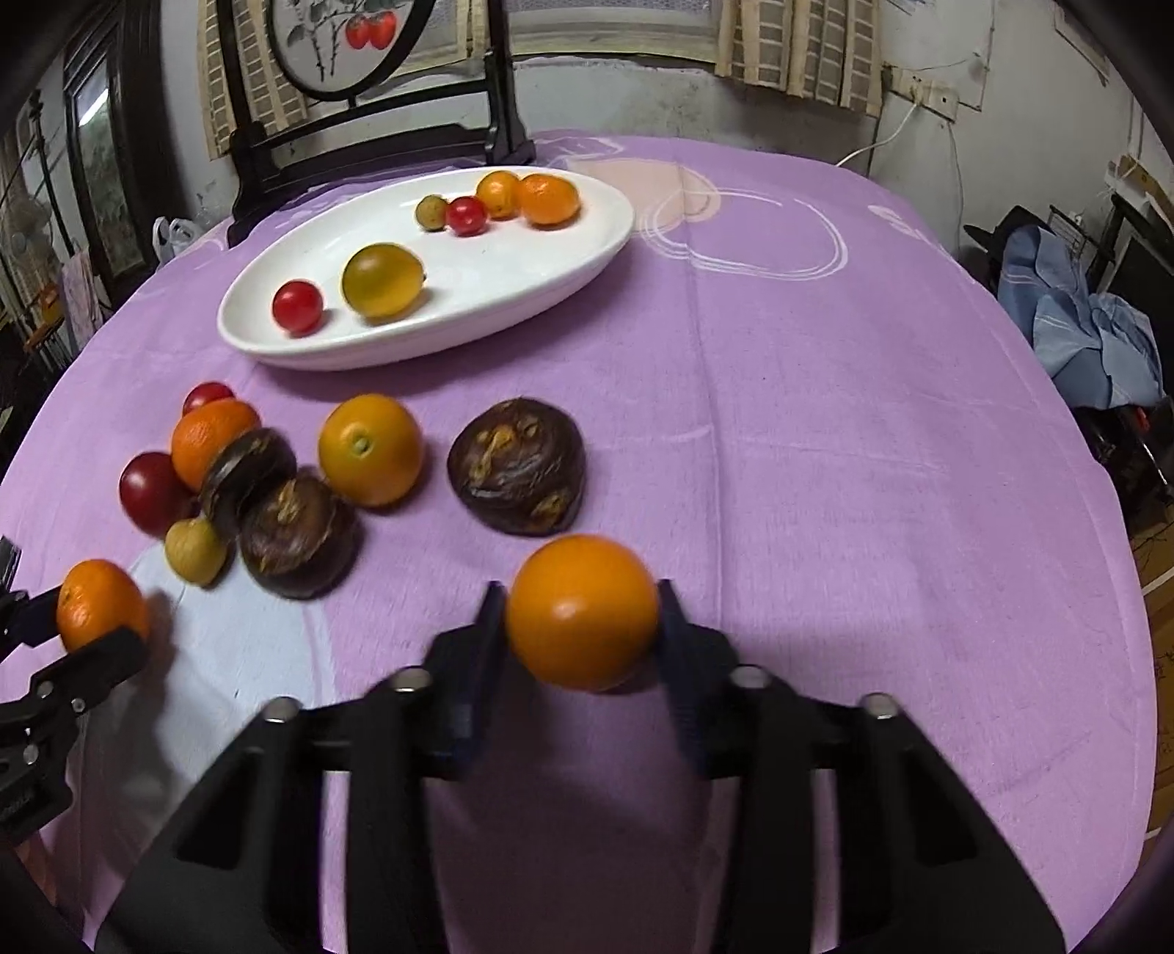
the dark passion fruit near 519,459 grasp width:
4 cm
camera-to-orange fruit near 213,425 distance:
13 cm
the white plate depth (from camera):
23 cm
